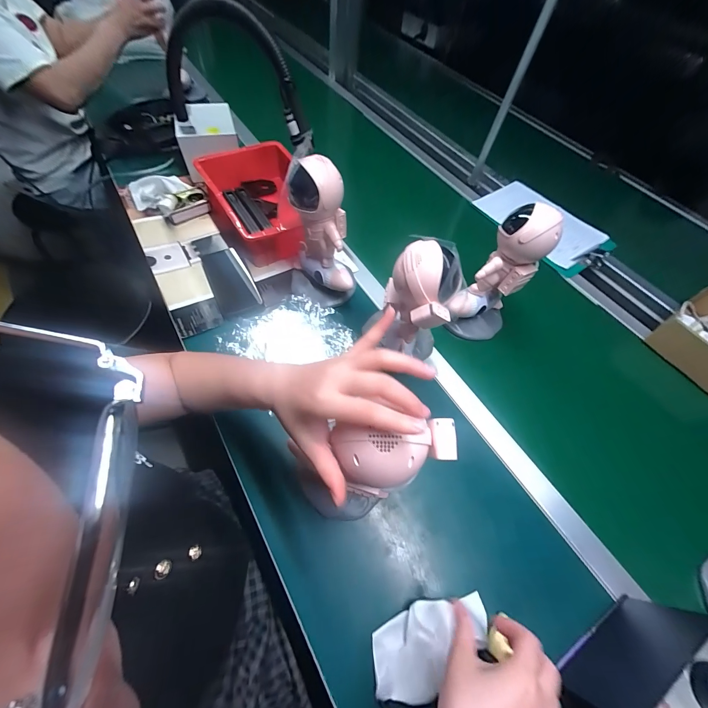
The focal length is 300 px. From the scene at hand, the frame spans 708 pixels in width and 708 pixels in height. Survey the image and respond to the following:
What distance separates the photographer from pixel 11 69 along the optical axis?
58.1 centimetres

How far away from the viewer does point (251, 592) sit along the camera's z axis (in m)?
0.437

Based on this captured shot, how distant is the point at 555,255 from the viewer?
672 mm

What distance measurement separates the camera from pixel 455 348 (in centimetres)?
81.2

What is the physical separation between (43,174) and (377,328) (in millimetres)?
1109

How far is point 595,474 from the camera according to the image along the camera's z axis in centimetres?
70.5

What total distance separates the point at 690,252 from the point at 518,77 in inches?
29.18

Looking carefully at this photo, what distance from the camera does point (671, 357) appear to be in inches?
22.31

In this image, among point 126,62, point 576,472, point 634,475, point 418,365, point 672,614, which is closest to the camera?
point 418,365

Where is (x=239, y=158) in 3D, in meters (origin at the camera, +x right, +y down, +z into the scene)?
(-0.251, -0.427, 0.654)

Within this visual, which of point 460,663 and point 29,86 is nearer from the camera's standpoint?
point 460,663

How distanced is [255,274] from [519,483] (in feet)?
1.923

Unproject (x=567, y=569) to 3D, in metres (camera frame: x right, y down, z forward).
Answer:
(0.283, 0.286, 0.397)

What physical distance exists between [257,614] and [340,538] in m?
0.176

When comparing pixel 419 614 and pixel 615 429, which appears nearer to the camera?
pixel 419 614

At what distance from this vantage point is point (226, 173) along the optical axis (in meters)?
0.681

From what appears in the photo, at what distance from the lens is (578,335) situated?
68.3 centimetres

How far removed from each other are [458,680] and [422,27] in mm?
1598

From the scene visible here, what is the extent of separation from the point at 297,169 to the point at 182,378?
12.53 inches

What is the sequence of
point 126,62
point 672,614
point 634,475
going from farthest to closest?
point 126,62 > point 634,475 > point 672,614

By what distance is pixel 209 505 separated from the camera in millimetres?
487

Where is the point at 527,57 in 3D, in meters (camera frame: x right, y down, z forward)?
(0.347, -0.590, 0.596)

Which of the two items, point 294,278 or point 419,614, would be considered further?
point 294,278
